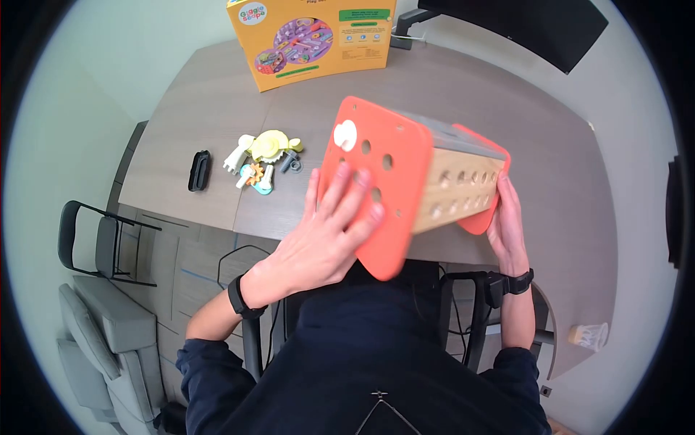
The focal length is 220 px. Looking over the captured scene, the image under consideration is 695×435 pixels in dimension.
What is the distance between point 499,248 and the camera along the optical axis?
0.303 metres

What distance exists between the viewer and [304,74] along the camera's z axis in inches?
21.53

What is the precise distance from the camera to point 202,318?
267mm

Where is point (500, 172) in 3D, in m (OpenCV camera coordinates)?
(0.245, -0.063, 0.282)

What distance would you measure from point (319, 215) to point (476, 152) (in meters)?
0.205

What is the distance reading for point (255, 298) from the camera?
26.6 cm

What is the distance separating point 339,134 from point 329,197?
0.072 metres

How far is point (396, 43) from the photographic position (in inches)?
24.66

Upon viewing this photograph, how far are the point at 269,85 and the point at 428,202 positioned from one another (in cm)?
58.3

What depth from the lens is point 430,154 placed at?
0.164 meters

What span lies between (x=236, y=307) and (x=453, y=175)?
31.6cm

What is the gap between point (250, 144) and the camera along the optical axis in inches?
18.78

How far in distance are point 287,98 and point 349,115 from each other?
0.421 m

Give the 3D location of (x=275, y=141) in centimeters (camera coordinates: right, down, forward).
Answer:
(-15.6, -16.1, 47.5)

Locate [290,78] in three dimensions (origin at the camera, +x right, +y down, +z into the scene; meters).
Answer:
(-0.155, -0.388, 0.548)

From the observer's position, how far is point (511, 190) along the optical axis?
11.06 inches

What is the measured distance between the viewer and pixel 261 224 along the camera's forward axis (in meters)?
0.473
